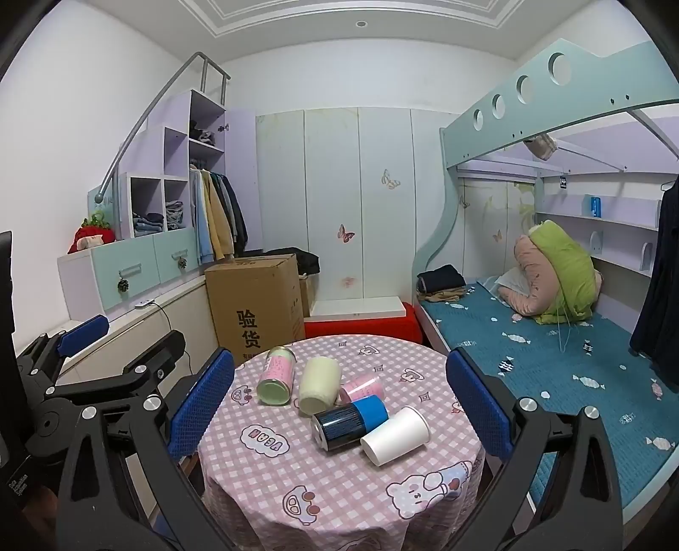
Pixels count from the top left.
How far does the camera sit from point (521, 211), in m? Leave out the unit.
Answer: 1.7
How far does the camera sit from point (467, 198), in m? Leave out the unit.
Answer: 1.8
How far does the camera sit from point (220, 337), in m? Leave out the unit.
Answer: 1.3
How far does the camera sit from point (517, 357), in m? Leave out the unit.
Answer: 0.9
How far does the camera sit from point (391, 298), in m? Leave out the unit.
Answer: 1.9
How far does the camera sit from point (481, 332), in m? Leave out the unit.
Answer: 1.2
